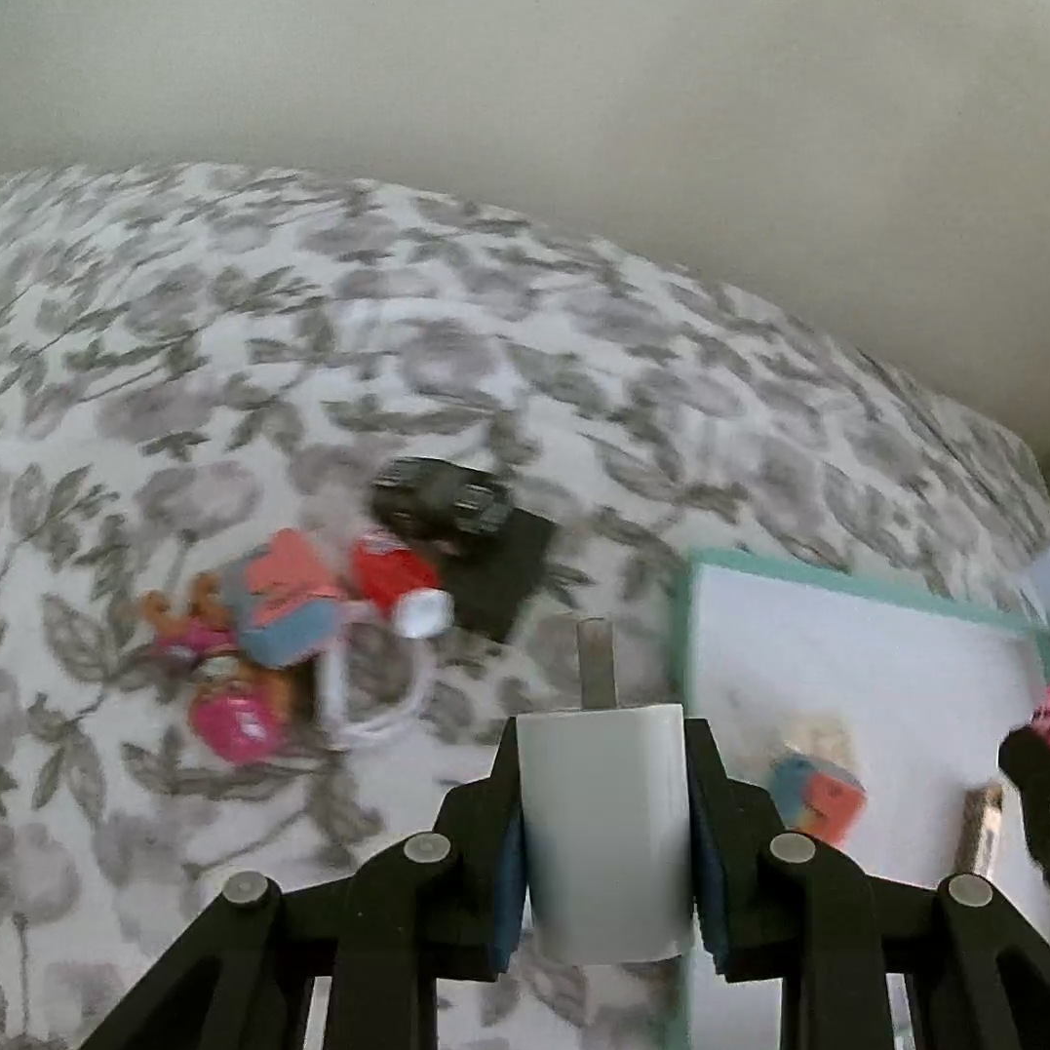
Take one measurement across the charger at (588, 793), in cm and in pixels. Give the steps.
True size ~ 2.6 cm
Edge pixels: (523, 797), (688, 787)
Size in pixels = sqrt((688 - 523)**2 + (797 - 787)**2) = 165 px
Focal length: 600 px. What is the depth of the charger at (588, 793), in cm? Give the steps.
Distance from the camera = focal length * true size / size in pixels = 600 * 2.6 / 165 = 9.5 cm
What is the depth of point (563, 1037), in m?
0.187
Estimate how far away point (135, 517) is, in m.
0.226
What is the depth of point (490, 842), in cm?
8.2
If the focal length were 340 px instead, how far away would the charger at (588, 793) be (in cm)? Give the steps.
Distance from the camera = focal length * true size / size in pixels = 340 * 2.6 / 165 = 5.4 cm
